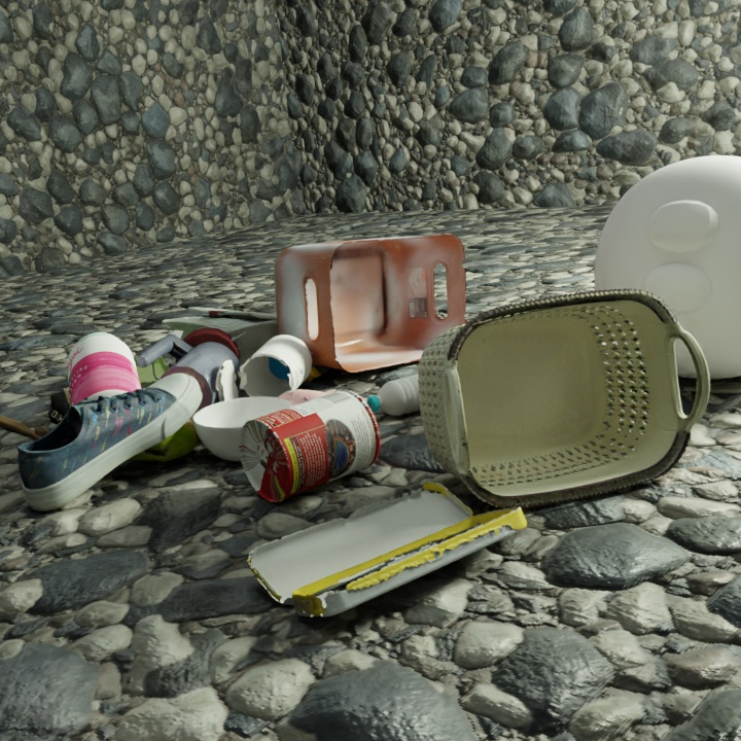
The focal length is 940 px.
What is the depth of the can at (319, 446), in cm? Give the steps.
Edge pixels: (243, 469), (376, 418)
True span ≈ 14.4 cm
Apparent span = sqrt((376 - 243)^2 + (469 - 418)^2) = 142 px
Distance from the camera = focal length * true span / apparent span = 940 * 14.4 / 142 = 95.3 cm
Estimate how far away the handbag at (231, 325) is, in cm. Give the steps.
Edge pixels: (162, 322), (276, 333)
True span ≈ 18.0 cm
Apparent span = sqrt((276 - 162)^2 + (333 - 322)^2) = 115 px
Distance from the camera = focal length * true span / apparent span = 940 * 18.0 / 115 = 147.1 cm
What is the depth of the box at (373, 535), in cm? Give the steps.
Edge pixels: (274, 600), (521, 508)
True span ≈ 21.3 cm
Apparent span = sqrt((521 - 274)^2 + (600 - 508)^2) = 264 px
Distance from the camera = focal length * true span / apparent span = 940 * 21.3 / 264 = 75.8 cm
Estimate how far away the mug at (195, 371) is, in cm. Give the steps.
Edge pixels: (136, 363), (239, 363)
True span ≈ 13.8 cm
Apparent span = 239 - 136 = 103 px
Distance from the camera = focal length * true span / apparent span = 940 * 13.8 / 103 = 125.9 cm
